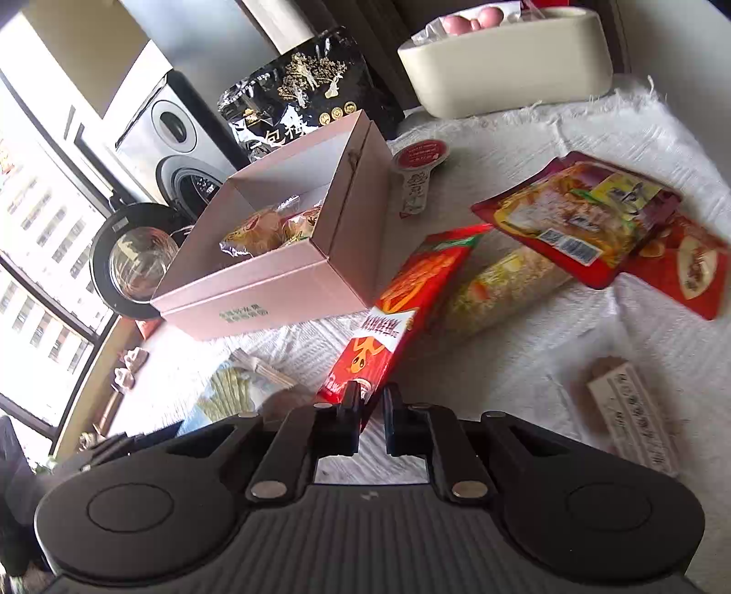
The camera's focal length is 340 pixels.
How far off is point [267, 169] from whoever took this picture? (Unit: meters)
About 0.358 m.

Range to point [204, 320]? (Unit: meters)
About 0.269 m.

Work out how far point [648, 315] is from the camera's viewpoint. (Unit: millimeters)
About 132 mm.

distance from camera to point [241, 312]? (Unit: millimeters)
About 248 mm.

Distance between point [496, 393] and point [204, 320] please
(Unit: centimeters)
About 23.6 cm.

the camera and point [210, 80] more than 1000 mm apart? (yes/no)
No.

